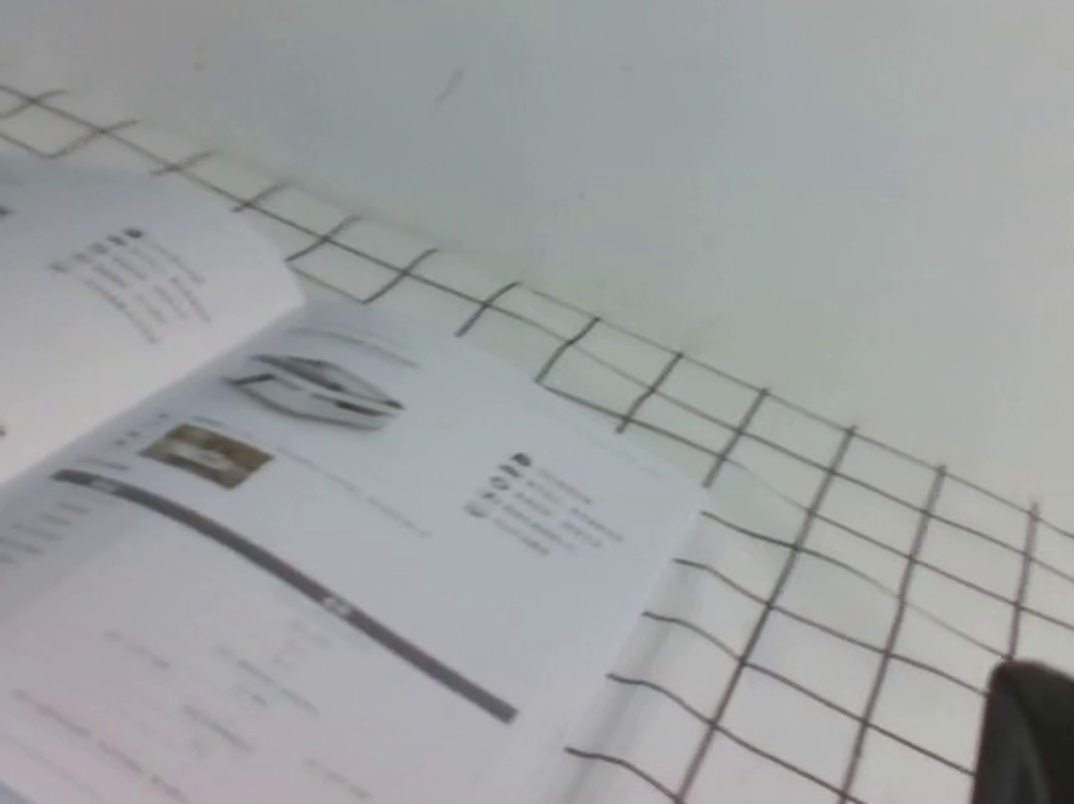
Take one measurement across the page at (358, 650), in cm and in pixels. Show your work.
Real size ≈ 19.3 cm
Edges: (50, 472), (549, 760)
Apparent size = √((549 − 50)² + (760 − 472)²) = 576 px
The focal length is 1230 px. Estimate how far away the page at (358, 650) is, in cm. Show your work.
Distance from the camera = focal length × real size ÷ apparent size = 1230 × 19.3 ÷ 576 = 41.2 cm
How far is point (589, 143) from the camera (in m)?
0.597
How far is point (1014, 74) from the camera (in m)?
0.511
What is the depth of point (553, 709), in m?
0.393
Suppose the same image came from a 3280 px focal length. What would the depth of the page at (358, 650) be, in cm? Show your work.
Distance from the camera = focal length × real size ÷ apparent size = 3280 × 19.3 ÷ 576 = 109.9 cm
